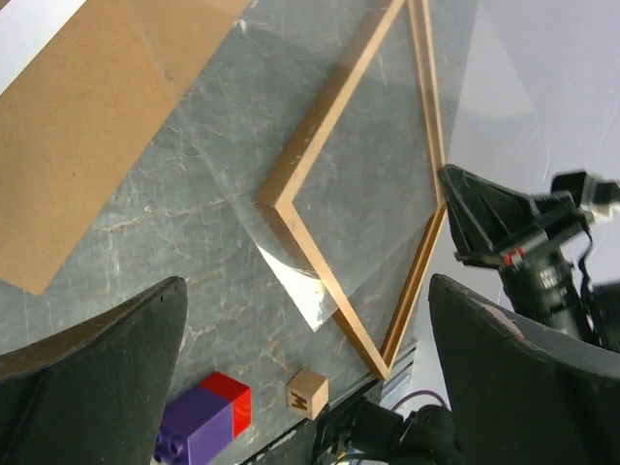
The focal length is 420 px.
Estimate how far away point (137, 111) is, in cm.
20.2
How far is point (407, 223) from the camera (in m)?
0.627
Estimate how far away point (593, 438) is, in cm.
6.3
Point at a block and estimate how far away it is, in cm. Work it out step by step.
Pixel: (306, 391)
Opposite edges: (297, 413), (317, 373)
Size in pixels = sqrt((317 - 297)**2 + (413 - 373)**2) = 45 px
Actual size ~ 4.1 cm
Depth = focal length * actual size / size in pixels = 420 * 4.1 / 45 = 38.3 cm
